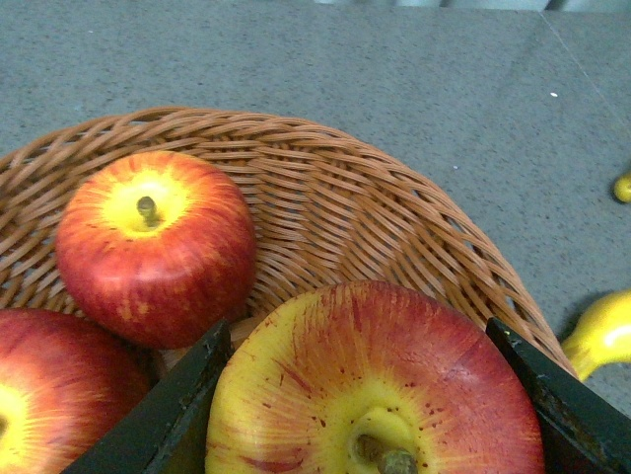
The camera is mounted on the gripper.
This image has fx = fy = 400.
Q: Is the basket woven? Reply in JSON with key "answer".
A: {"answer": "yes"}
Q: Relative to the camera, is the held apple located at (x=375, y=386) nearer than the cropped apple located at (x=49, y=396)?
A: yes
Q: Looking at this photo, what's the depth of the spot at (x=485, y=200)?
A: Maybe 0.259m.
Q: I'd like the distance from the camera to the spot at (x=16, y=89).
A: 0.266m.
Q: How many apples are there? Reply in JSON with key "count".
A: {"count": 3}
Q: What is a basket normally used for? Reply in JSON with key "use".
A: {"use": "holding and carrying things"}
